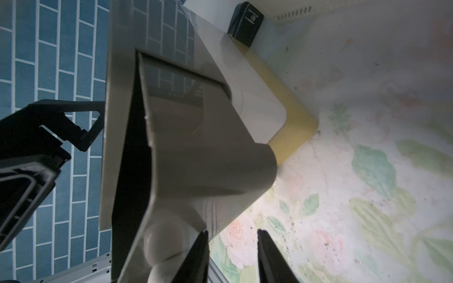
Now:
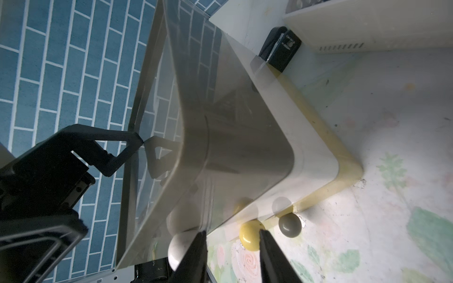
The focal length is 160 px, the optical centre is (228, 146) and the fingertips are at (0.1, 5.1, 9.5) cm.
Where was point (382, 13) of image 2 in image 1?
out of view
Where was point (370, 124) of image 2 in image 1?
[321, 81]
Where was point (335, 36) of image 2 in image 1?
[286, 3]
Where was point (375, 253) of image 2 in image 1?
[330, 192]
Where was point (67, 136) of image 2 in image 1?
[35, 108]
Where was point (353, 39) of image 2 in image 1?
[302, 4]
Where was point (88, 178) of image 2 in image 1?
[64, 154]
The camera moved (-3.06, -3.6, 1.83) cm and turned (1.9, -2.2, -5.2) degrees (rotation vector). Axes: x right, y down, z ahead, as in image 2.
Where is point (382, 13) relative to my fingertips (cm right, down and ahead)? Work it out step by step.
Same point in image 1: out of view, so can't triangulate
Depth by eye ≈ 14.0 cm
Right of the camera ≈ 13.5 cm
Down from the camera ≈ -10.9 cm
Offset = (right, down, depth) - fingertips = (13.5, -10.9, 14.0) - (0.1, 5.1, 9.5) = (13.4, -16.0, 4.5) cm
Would closing now pinch that exact spot? no
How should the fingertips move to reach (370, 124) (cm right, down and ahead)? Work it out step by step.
Same point in image 1: (321, 81)
Lens distortion: small
Without the rotation = (321, 81) rotated by (-1.9, 2.2, 5.2) degrees = (334, 95)
Parallax in x = 334 - 370 = -36 px
Pixels from centre = 334 - 228 = 106 px
Depth = (focal length × move right - pixels from centre × move ahead) / parallax = (160 × (-3.06) - 106 × 1.83) / (-36) = (-489.6 - 193.98) / (-36) = -683.58 / (-36) = 19.0 cm
Right of the camera = (x - centre x) × depth / focal length = (370 - 228) × 19.0 / 160 = 16.9 cm
Down from the camera = (y - centre y) × depth / focal length = (124 - 146) × 19.0 / 160 = -2.6 cm
Offset = (right, down, depth) - fingertips = (16.9, -2.6, 19.0) - (0.1, 5.1, 9.5) = (16.8, -7.7, 9.5) cm
Would closing now pinch that exact spot? no
